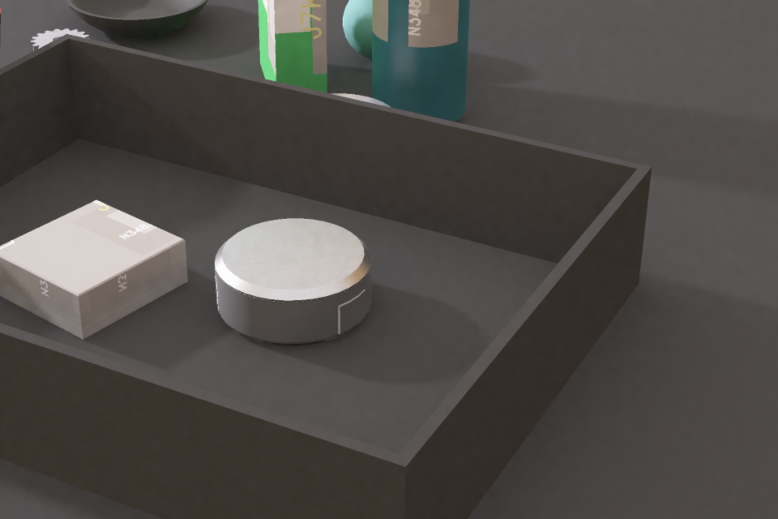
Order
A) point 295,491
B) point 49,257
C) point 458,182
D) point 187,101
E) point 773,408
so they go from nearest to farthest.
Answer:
point 295,491 → point 773,408 → point 49,257 → point 458,182 → point 187,101

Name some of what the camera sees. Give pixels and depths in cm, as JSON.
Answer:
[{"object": "box", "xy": [91, 268], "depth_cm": 81.2}]

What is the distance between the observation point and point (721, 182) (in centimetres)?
97.7

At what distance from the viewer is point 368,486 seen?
24.09 inches

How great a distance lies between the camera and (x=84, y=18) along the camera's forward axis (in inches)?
45.45

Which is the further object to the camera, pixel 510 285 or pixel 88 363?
pixel 510 285

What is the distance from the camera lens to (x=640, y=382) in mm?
780

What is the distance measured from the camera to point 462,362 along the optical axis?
78.8cm

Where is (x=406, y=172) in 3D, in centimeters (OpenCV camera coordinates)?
(1.0, -5.2, 89.9)

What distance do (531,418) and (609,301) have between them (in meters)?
0.108

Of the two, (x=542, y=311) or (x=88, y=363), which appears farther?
(x=542, y=311)

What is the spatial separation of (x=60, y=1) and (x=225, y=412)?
2.304ft

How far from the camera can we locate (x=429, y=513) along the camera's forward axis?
25.08 inches

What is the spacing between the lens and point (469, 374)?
0.653 metres

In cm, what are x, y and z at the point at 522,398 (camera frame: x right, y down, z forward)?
(6.3, 6.6, 71.6)

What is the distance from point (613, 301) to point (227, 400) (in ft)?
0.889

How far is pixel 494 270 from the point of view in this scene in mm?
871

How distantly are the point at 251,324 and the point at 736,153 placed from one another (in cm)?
39.0
